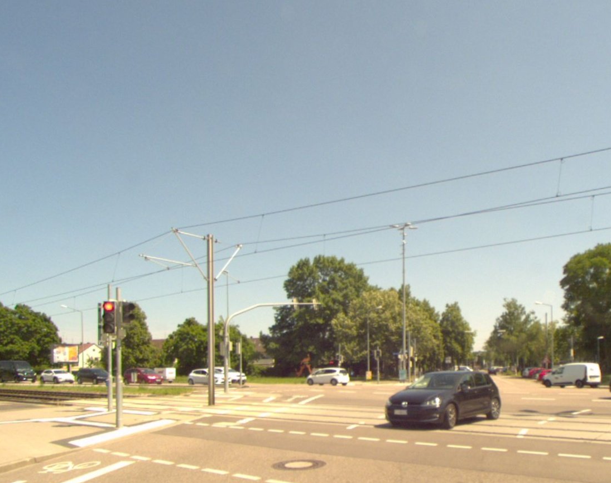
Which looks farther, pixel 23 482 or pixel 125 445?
pixel 125 445

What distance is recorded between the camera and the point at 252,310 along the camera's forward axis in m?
33.6

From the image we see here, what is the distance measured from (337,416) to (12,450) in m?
9.25

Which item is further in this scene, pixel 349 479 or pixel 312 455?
pixel 312 455

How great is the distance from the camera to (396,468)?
24.7ft

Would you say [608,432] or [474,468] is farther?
[608,432]

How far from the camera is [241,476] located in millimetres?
7446

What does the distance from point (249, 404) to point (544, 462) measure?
16.5m

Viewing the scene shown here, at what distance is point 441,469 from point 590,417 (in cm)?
975

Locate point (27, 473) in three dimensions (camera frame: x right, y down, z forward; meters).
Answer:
(-4.56, 3.83, 8.44)

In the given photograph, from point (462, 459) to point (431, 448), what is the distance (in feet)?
4.22

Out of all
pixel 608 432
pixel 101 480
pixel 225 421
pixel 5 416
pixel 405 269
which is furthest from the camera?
pixel 405 269

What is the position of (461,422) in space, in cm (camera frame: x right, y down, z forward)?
(402, 453, 1197)

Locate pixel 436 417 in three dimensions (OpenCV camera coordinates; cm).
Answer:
(323, 426, 1164)

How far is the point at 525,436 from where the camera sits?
34.7 feet

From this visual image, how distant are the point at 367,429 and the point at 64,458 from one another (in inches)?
270

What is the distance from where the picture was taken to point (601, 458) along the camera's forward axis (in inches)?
306

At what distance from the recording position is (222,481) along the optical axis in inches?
283

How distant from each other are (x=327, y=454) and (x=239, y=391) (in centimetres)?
2449

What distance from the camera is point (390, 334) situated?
6017 cm

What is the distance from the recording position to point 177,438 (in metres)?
11.9

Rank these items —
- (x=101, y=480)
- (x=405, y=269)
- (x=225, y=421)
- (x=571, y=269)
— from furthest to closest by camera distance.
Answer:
(x=571, y=269) > (x=405, y=269) > (x=225, y=421) > (x=101, y=480)

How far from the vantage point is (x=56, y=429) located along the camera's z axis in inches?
536
